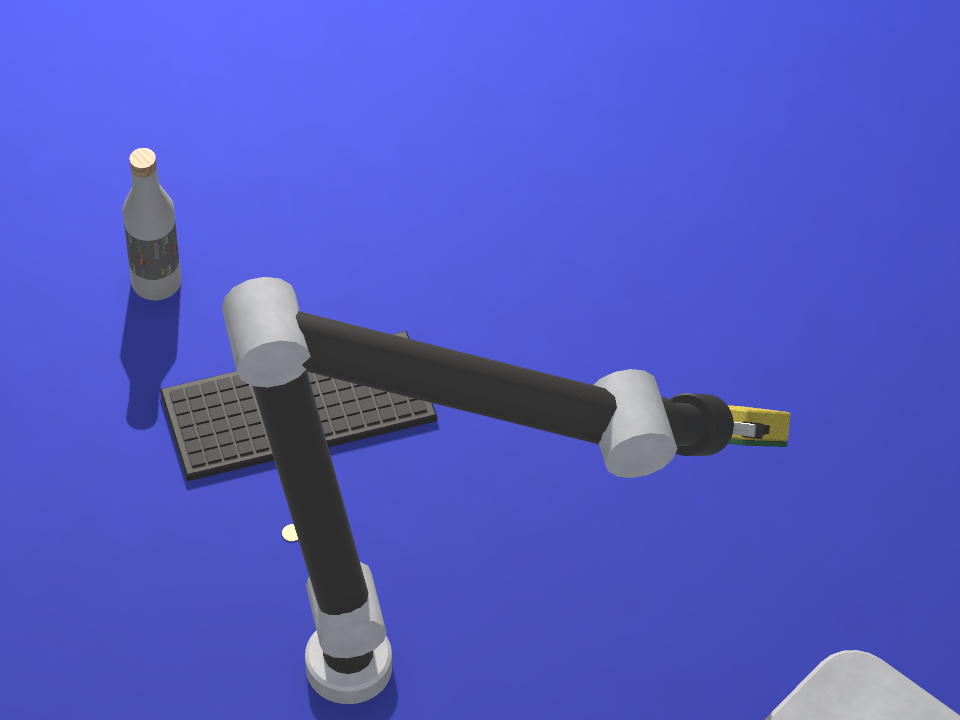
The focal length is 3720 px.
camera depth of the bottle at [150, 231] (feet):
14.2
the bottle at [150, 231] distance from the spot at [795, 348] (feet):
2.5
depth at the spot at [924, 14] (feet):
15.5
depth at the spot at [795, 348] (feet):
14.5
